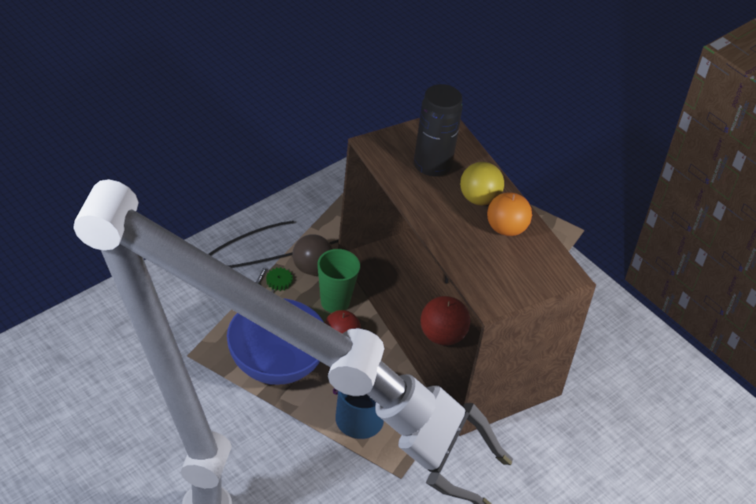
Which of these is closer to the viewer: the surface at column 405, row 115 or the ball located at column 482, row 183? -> The ball located at column 482, row 183 is closest.
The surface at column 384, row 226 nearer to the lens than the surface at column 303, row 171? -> Yes
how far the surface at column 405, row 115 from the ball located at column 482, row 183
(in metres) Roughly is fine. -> I get 2.0 m.
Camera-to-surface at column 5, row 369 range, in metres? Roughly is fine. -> 2.1 m, roughly.
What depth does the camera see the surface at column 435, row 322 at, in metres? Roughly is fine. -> Around 2.1 m.
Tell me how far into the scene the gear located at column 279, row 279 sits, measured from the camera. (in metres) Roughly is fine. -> Around 2.2 m.
